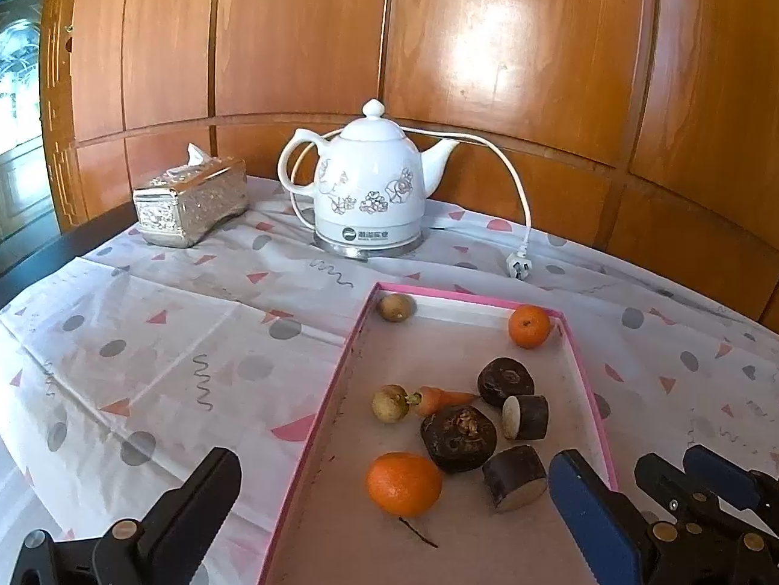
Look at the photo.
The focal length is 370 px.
### Suppose the image is rotated 180 degrees. Which of the kettle or the orange at pixel [404, 482] would end up nearer the bottom edge?
the kettle

### Discarding the one that sits lower in the picture, which of the kettle or the orange at pixel [404, 482] is kept?
the kettle

### In the OpenGL convention, where the camera looks down the negative z axis, which object has the more negative z value, the kettle or the orange at pixel [404, 482]?
the kettle

